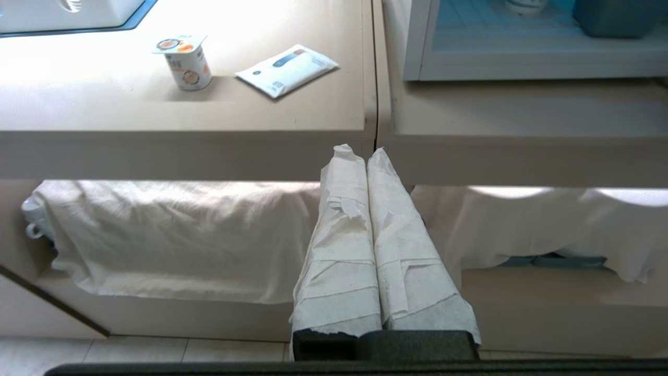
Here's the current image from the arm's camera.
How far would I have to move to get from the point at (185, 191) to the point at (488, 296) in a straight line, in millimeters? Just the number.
738
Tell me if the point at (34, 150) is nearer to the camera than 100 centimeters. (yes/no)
yes
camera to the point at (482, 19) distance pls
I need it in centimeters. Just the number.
47.1
